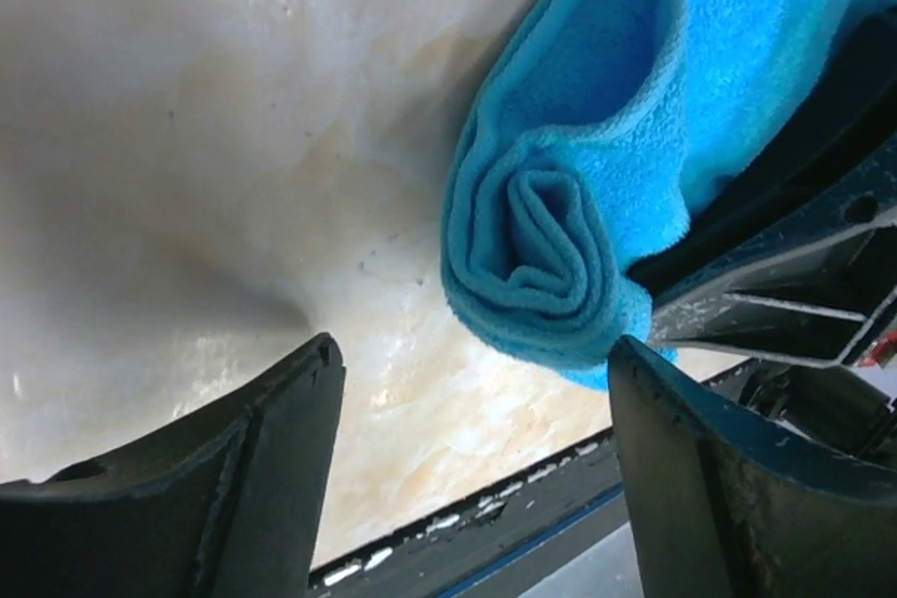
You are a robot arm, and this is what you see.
Q1. How far is the royal-blue towel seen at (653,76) displaced sideways from the gripper fingers?
A1. Right by 4.0 centimetres

Q2. Approach-axis distance from fingertips to the royal-blue towel, please.
A2. 4.3 centimetres

